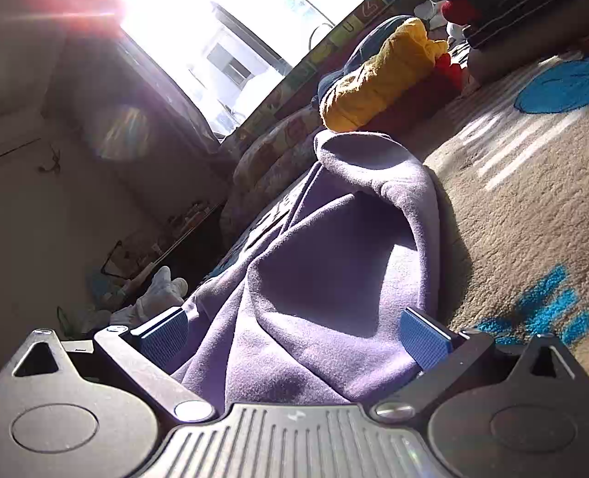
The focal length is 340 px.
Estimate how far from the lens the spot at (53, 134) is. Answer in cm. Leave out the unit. 210.0
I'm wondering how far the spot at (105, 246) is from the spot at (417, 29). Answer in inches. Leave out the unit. 85.4
